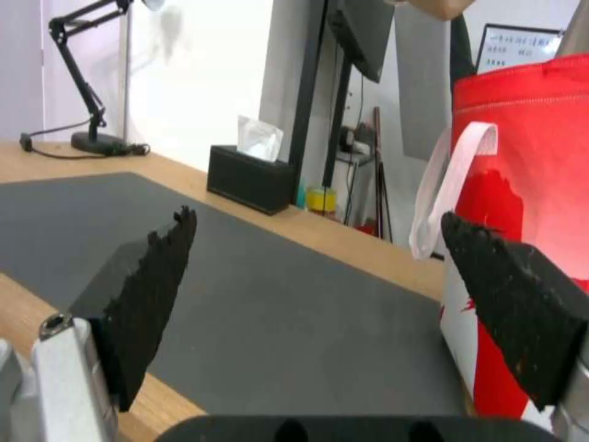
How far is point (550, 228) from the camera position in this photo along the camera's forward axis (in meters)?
0.243

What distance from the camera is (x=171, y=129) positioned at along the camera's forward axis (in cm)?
106.6

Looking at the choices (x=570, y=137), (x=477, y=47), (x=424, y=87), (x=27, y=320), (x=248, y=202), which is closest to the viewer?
(x=570, y=137)

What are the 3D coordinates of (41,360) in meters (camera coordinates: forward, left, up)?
(0.065, 0.054, -0.022)

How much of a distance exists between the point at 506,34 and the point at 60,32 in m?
2.652

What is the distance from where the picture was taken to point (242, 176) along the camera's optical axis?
2.552ft

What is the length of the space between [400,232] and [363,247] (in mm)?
2370

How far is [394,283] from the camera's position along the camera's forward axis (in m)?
0.579

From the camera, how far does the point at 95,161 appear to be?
82.2cm

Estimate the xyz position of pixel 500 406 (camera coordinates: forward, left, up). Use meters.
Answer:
(0.268, -0.185, -0.123)

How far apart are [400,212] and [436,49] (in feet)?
5.076

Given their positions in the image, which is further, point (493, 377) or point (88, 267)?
point (88, 267)

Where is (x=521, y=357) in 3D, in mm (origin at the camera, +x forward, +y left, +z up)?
(87, -66, -29)

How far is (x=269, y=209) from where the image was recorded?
76.1cm

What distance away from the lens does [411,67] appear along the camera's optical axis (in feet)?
5.724

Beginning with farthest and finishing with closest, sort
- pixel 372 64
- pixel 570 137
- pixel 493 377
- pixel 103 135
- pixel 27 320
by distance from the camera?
pixel 372 64 → pixel 103 135 → pixel 27 320 → pixel 493 377 → pixel 570 137

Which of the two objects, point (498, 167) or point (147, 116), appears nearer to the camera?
point (498, 167)

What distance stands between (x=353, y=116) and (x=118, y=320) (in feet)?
9.911

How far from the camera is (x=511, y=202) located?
0.270 m

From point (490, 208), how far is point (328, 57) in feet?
3.885

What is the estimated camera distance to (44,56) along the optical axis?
122.6 cm

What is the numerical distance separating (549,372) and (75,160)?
0.964m

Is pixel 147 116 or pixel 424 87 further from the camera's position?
pixel 424 87
